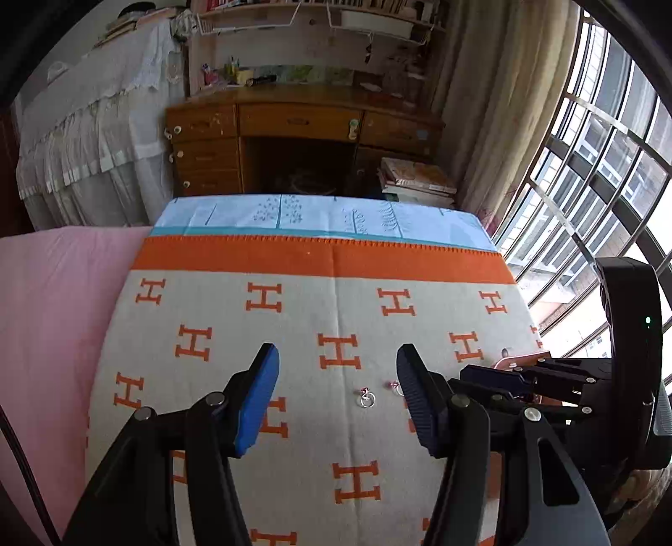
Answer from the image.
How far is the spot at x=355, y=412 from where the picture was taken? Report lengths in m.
about 0.249 m
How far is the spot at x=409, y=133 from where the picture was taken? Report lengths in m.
about 0.900 m
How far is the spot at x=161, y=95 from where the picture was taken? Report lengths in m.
about 0.743 m
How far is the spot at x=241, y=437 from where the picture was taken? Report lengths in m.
about 0.063 m
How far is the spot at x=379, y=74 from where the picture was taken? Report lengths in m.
about 1.069 m
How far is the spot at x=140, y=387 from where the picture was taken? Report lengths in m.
about 0.224 m
